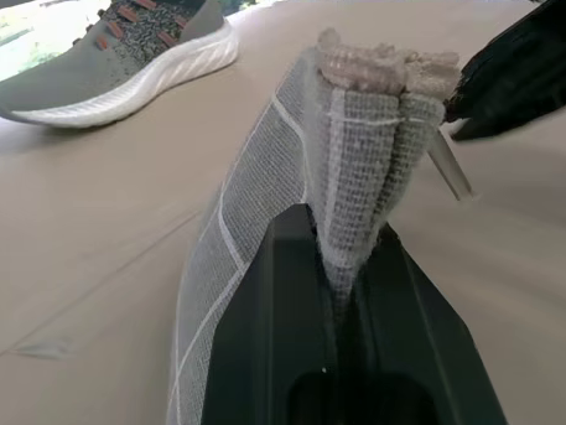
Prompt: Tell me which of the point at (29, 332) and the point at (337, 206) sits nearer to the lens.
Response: the point at (337, 206)

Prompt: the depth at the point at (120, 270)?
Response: 251 mm

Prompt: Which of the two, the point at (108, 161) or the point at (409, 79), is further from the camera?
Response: the point at (108, 161)

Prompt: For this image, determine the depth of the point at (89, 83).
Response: 377 mm

